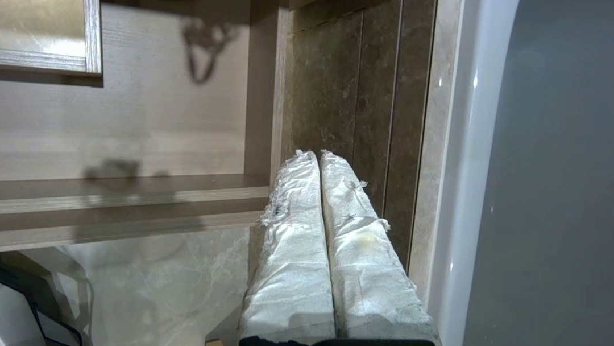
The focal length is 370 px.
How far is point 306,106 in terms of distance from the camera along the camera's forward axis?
28.69 inches

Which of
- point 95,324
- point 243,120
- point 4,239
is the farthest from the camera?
point 95,324

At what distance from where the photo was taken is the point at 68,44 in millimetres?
438

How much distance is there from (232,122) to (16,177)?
13.66 inches

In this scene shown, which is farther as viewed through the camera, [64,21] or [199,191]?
[199,191]

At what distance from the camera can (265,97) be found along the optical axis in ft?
2.03

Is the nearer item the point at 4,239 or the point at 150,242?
the point at 4,239

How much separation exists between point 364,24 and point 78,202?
48.5cm

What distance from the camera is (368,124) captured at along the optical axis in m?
0.58

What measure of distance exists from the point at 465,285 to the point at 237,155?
0.44m

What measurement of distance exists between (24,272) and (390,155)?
0.69m

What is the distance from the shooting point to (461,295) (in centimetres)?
54.3

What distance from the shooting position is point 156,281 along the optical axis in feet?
2.92

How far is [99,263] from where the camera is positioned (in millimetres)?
816

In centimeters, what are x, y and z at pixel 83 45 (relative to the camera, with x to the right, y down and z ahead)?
(-27.7, -15.9, 44.3)

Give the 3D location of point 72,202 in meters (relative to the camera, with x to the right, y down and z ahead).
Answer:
(-0.309, 0.039, 0.463)

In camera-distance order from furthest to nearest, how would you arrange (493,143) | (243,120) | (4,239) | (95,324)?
(95,324), (243,120), (493,143), (4,239)

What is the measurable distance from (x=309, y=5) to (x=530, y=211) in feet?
1.68

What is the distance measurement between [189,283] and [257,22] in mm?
664

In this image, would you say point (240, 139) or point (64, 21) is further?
point (240, 139)

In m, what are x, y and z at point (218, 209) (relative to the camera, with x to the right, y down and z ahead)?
(-0.128, 0.053, 0.521)

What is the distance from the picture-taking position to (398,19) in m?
0.52

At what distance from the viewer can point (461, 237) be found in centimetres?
52.1
